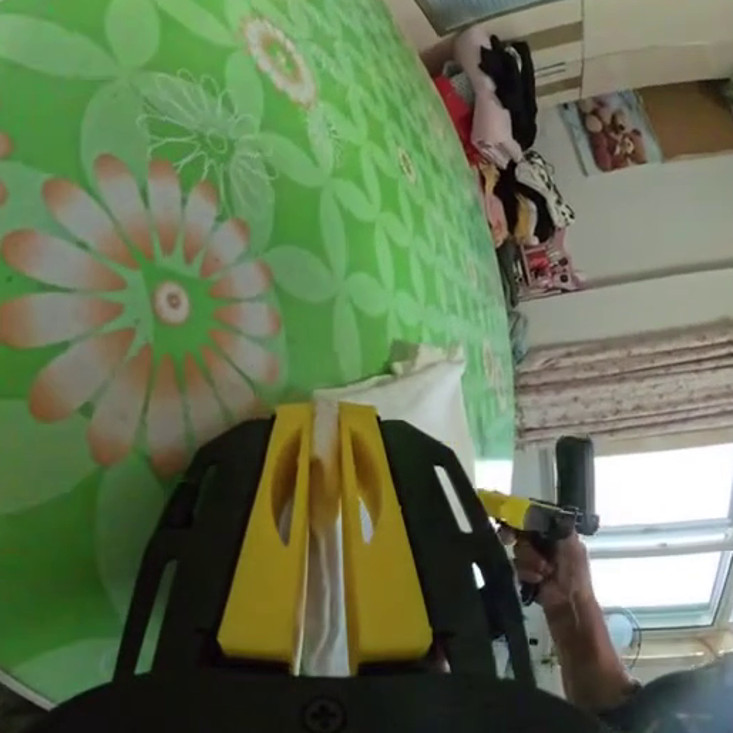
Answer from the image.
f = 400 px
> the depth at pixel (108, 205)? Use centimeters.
~12.5 cm
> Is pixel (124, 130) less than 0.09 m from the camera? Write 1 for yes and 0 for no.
0
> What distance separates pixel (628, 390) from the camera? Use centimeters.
~190.7 cm
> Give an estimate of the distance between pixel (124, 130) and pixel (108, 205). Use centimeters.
~4.0 cm
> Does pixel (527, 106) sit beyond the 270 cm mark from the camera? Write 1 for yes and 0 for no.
0
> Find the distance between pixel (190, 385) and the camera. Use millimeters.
~149 mm
